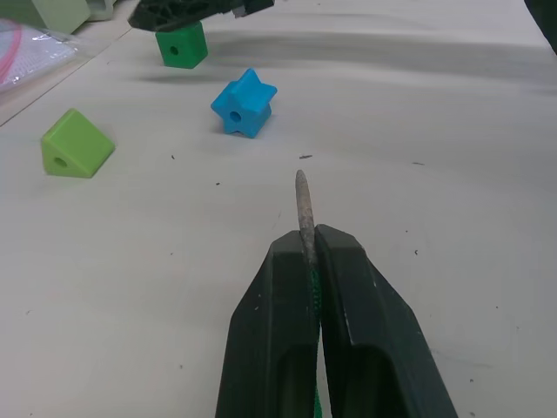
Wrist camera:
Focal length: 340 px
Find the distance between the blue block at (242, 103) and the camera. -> around 19.4 centimeters
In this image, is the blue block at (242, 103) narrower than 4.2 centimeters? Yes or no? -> yes
